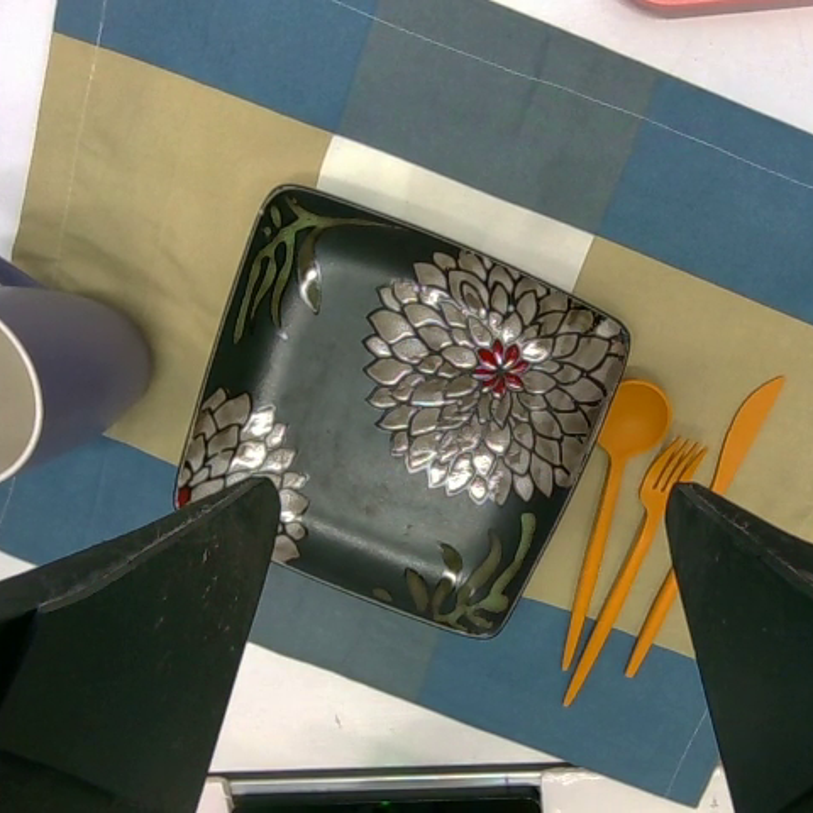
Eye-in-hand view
Once the photo is flipped left to right, which side of the frame holds the grey-purple cup, left or right?

Right

Would the grey-purple cup get closer to the centre if the camera's view shifted right?

No

